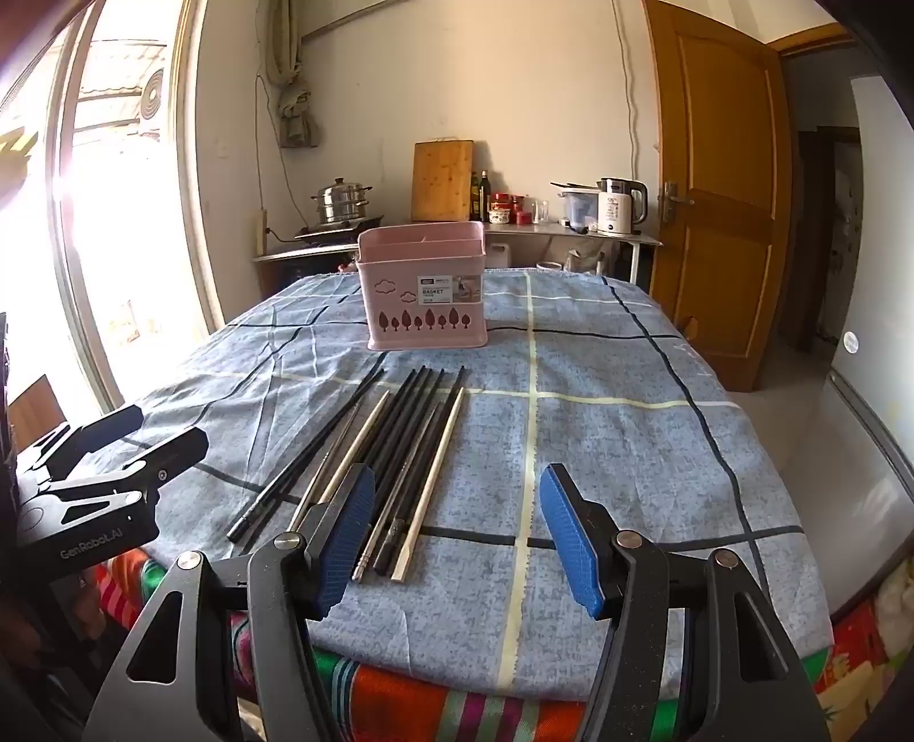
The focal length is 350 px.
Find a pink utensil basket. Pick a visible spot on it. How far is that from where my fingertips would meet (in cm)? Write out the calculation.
Where the fingertips would meet: pixel (457, 480), depth ≈ 12.9 cm
Pink utensil basket: pixel (420, 274), depth ≈ 37.6 cm
Ahead = object depth - fingertip depth = 37.6 - 12.9 = 24.7 cm
Right of the fingertips ≈ -3.8 cm
Down from the fingertips ≈ -15.7 cm
Total distance = √(ahead² + right² + down²) = √(24.7² + (-3.8)² + (-15.7)²) = 29.5 cm
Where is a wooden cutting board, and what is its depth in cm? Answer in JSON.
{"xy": [443, 166], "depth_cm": 151.1}
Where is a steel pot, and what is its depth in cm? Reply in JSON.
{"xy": [341, 202], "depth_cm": 142.7}
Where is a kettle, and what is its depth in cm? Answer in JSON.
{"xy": [614, 212], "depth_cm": 113.4}
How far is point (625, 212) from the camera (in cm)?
111.9
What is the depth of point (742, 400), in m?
1.397
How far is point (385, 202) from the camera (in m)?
1.701
